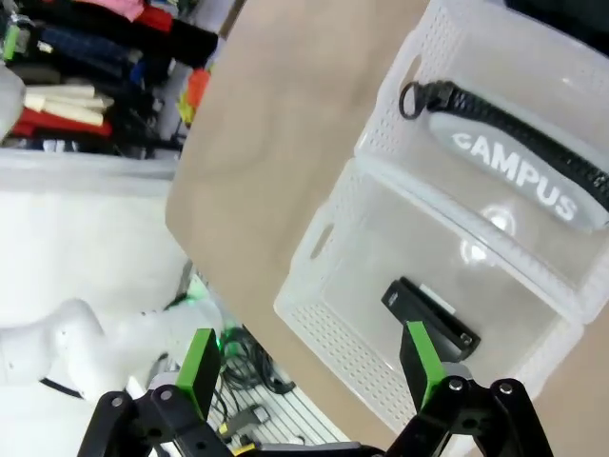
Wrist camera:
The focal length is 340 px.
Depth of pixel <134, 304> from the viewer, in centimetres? 191.5 centimetres.
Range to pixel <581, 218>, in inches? 9.4 inches from the camera.
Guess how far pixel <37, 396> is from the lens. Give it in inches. Depth: 59.3 inches.
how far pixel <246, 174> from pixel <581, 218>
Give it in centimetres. approx 48.3 centimetres
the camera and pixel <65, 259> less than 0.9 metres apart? no
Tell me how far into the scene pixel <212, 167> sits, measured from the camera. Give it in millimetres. Around 622 millimetres.
